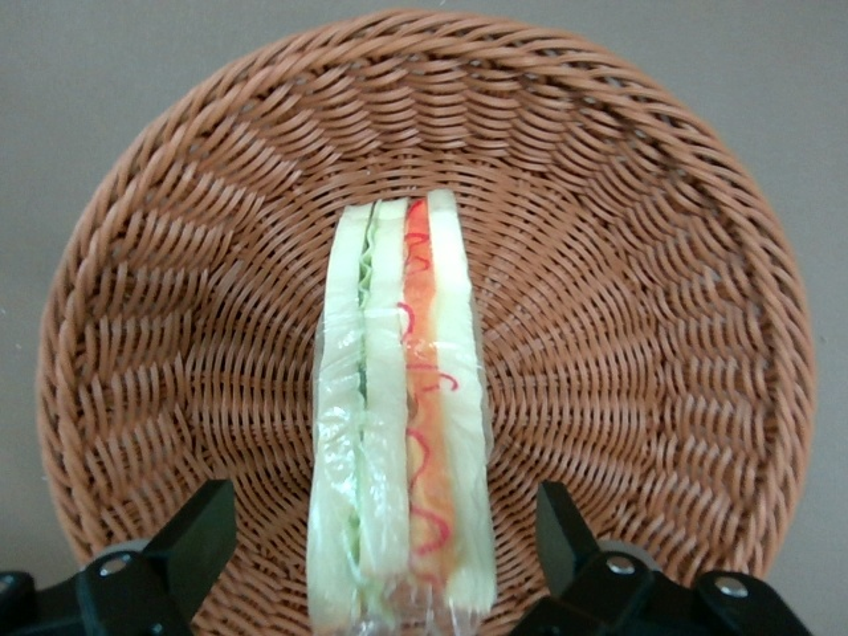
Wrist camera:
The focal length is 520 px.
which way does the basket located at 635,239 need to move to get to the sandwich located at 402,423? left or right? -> left
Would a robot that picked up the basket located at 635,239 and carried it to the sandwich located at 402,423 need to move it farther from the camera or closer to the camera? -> closer
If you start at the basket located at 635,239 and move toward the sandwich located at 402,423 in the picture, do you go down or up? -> down
